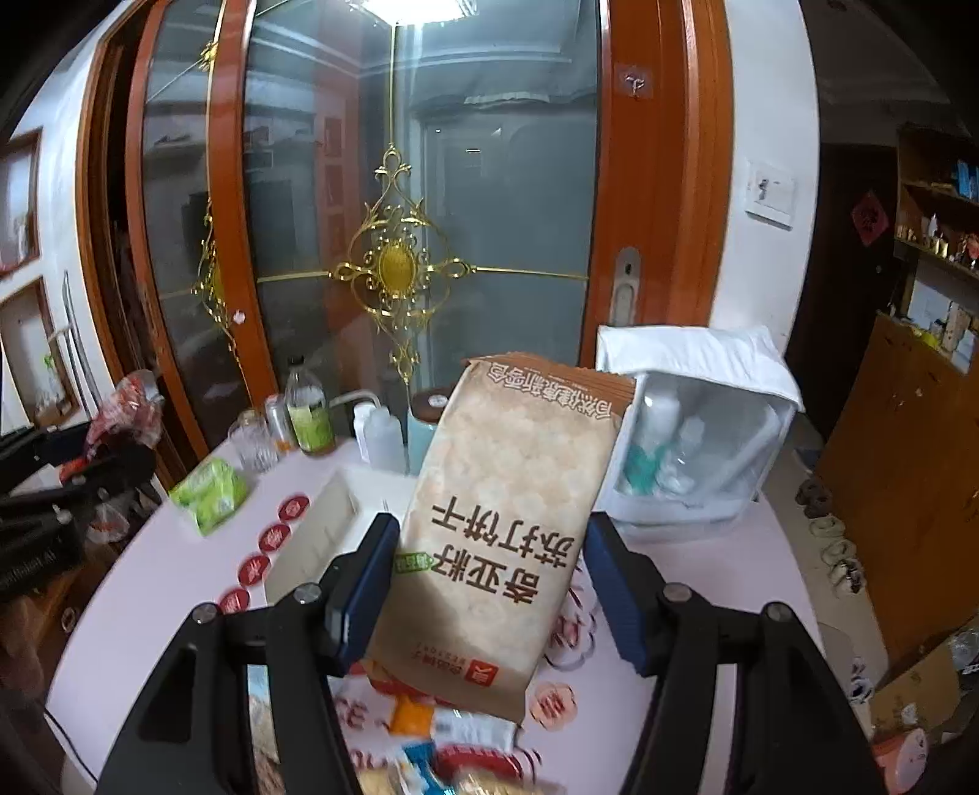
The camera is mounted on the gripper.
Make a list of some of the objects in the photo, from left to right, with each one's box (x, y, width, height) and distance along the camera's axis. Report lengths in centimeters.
green snack packet: [169, 458, 79, 77]; 50.8 cm
cardboard box: [264, 466, 153, 139]; 49.8 cm
glass bottle: [285, 357, 50, 99]; 59.8 cm
white plastic bottle: [352, 401, 26, 62]; 60.8 cm
white plastic bottle: [363, 407, 45, 68]; 56.3 cm
teal canister: [408, 387, 45, 89]; 55.9 cm
white storage box: [596, 327, 206, 198]; 38.2 cm
white plastic bottle: [623, 392, 58, 103]; 42.1 cm
white plastic bottle: [657, 416, 48, 81]; 44.1 cm
shoe: [793, 447, 29, 29]; 172.1 cm

